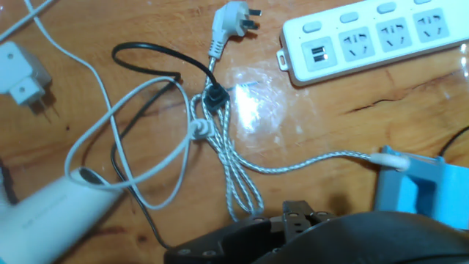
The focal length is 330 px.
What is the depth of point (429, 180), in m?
0.31
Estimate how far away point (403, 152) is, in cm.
38.5
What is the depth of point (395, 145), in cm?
38.6
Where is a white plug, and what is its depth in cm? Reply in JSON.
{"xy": [25, 77], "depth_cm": 35.6}
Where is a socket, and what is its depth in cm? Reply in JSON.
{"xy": [393, 29], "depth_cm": 36.4}
